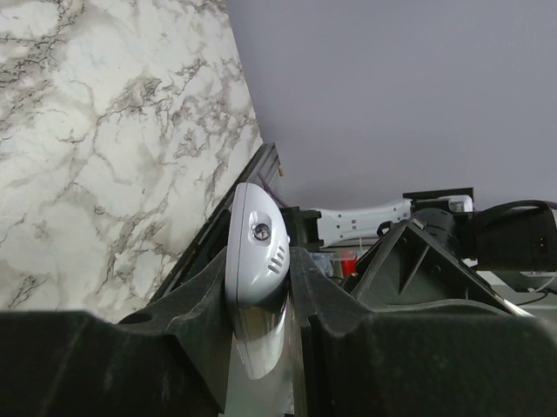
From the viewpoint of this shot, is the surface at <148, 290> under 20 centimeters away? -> nope
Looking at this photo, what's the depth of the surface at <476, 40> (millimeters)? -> 619 millimeters
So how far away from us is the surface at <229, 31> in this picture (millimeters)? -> 653 millimeters
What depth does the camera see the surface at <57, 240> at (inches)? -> 11.5 inches
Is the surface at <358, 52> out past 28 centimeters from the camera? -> yep
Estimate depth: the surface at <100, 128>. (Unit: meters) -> 0.344 meters
